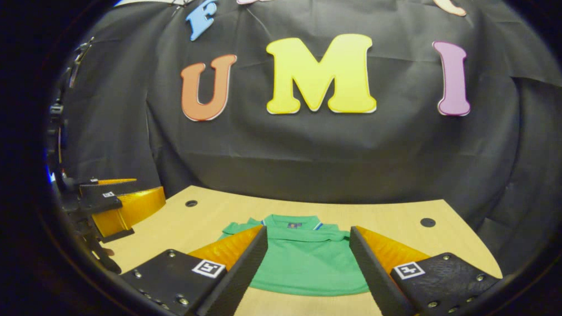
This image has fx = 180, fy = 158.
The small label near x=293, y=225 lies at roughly 497 mm from the camera.
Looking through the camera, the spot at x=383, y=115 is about 477 mm away.
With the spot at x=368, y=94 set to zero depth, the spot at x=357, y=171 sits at 79 mm.
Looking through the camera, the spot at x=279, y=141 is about 602 mm away.
